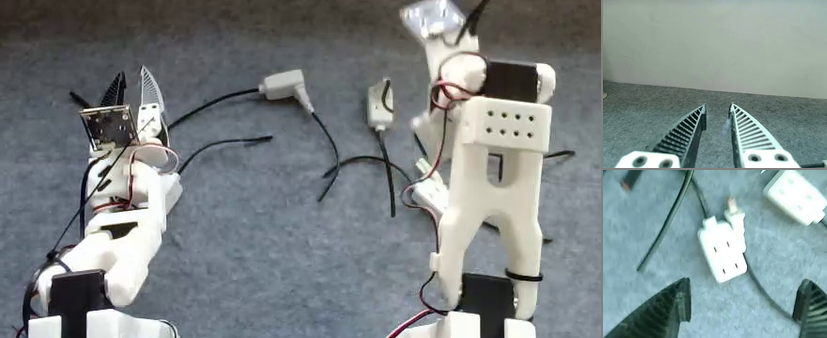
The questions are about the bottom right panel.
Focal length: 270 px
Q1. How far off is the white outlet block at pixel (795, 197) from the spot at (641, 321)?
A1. 167 mm

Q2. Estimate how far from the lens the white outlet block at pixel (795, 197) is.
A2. 218 mm

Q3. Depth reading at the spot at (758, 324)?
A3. 274 mm

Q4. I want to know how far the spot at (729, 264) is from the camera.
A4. 226 mm

